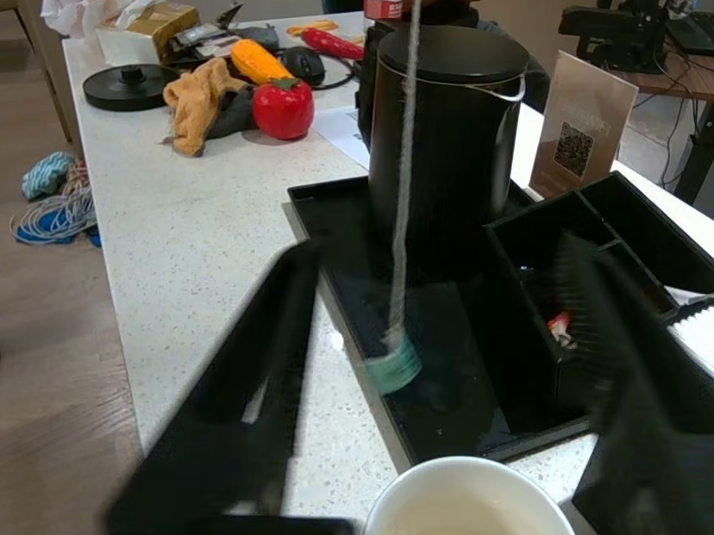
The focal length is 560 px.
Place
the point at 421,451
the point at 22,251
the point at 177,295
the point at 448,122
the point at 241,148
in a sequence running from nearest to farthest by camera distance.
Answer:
the point at 421,451 → the point at 448,122 → the point at 177,295 → the point at 241,148 → the point at 22,251

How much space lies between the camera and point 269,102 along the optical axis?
717mm

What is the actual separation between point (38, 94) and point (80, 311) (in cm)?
196.0

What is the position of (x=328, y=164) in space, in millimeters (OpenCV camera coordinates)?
(-33, -127, 692)

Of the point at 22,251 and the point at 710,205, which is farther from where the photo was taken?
the point at 22,251

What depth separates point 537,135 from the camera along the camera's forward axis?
73.9 cm

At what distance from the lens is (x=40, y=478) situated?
1322mm

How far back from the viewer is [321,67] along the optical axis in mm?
889

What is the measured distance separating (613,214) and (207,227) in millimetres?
399

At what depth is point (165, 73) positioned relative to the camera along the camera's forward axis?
2.812 feet

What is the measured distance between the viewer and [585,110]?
504 mm

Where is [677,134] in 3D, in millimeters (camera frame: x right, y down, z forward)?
(942, -391, 1553)

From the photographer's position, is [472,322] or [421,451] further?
[472,322]

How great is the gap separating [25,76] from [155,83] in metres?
3.14

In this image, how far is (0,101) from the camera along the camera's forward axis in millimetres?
3111

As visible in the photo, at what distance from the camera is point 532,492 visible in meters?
0.23

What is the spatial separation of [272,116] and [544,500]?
0.60m

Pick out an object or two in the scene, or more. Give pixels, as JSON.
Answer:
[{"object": "hanging string", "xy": [404, 152]}]
